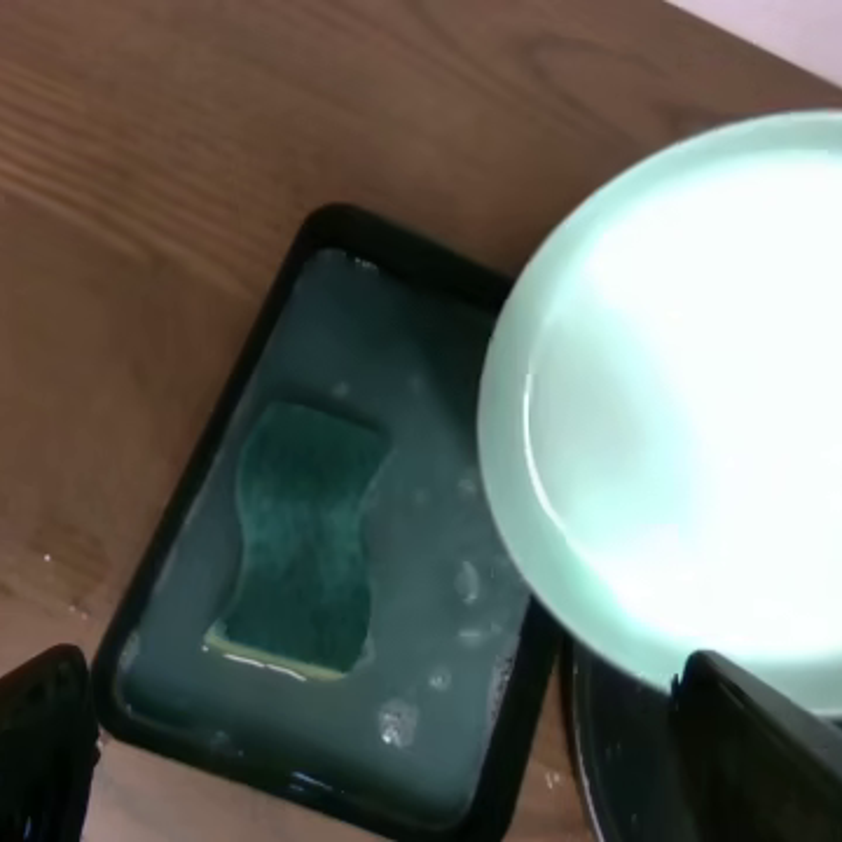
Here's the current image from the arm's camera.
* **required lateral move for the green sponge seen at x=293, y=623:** left
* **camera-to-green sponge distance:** 33.8 centimetres
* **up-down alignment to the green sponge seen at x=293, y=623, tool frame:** 15.7 centimetres down
